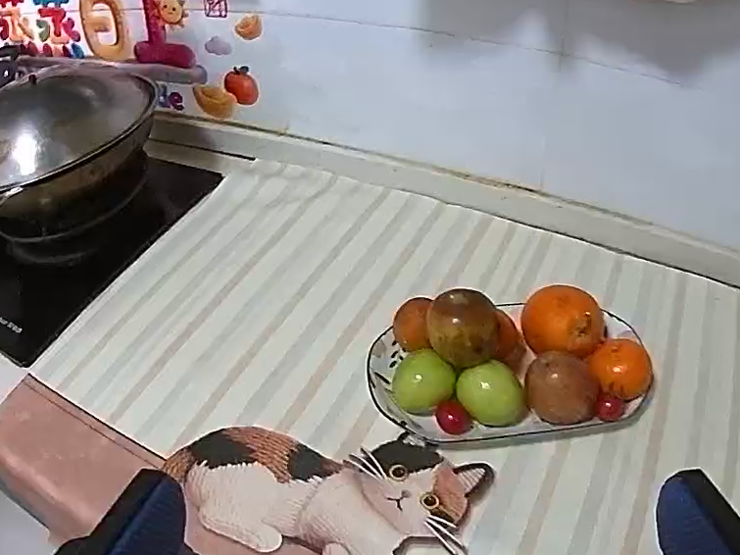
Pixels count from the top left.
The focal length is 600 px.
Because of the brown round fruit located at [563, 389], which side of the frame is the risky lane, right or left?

right

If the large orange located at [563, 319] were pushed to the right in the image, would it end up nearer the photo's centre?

no

